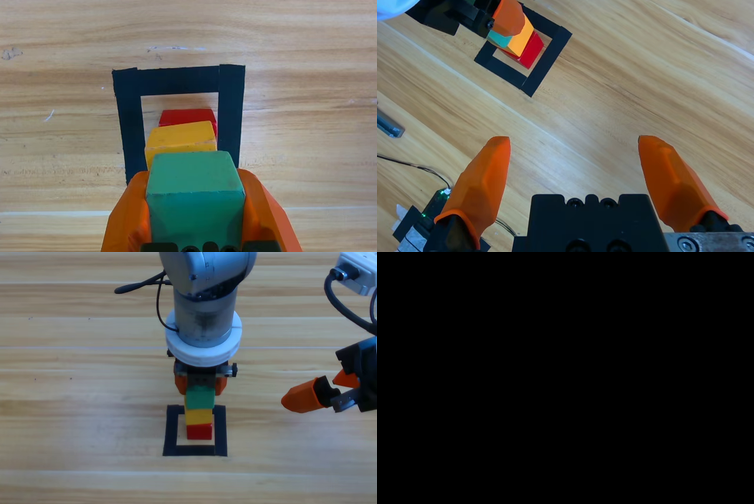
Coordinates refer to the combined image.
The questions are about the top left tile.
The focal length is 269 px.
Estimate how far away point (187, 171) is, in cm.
12.0
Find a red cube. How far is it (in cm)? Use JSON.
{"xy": [188, 116], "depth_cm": 20.6}
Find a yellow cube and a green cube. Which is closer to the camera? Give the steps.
Yellow cube: at (181, 142), depth ~ 14.6 cm
Green cube: at (195, 197), depth ~ 10.8 cm
Compare the depths: 10.8 < 14.6
Answer: green cube
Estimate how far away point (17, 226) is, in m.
0.275
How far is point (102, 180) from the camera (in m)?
0.249
